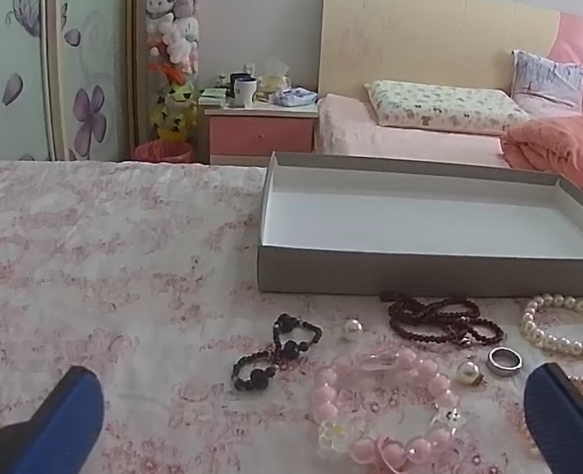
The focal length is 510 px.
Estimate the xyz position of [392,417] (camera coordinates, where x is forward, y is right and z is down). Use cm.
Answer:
(24.5, 5.1, 9.2)

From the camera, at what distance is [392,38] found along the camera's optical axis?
2163 mm

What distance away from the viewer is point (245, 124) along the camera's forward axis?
2.062m

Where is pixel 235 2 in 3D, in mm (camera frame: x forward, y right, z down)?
(2156, -267, -1073)

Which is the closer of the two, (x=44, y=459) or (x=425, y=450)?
(x=44, y=459)

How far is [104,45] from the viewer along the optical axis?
6.115ft

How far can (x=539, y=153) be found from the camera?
4.776ft

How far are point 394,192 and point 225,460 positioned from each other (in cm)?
36.1

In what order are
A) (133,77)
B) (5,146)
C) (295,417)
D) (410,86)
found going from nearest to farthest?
1. (295,417)
2. (5,146)
3. (410,86)
4. (133,77)

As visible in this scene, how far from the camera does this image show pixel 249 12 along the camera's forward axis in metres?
2.182

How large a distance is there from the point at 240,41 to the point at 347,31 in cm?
50.0

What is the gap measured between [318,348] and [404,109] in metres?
1.730

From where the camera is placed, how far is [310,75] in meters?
2.313

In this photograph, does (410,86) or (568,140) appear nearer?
(568,140)

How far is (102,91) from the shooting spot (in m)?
1.919

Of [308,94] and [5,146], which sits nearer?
[5,146]

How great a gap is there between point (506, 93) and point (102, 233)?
2.302m

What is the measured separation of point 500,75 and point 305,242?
2.205 meters

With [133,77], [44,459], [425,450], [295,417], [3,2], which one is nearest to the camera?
[44,459]

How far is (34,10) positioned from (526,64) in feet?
6.701

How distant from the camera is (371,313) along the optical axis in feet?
1.077

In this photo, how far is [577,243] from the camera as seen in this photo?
1.415ft

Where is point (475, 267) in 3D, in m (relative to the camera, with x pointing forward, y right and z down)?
(0.331, 0.125, 0.021)
